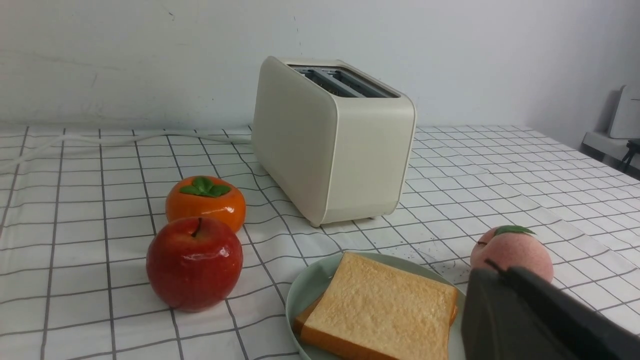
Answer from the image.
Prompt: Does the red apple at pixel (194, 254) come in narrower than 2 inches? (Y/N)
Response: N

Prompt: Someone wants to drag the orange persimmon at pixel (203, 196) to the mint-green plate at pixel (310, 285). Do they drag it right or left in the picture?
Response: right

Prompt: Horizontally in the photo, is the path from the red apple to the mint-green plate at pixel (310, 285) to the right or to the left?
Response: right

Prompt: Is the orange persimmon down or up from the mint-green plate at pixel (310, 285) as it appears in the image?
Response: up

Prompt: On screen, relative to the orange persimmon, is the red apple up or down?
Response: down

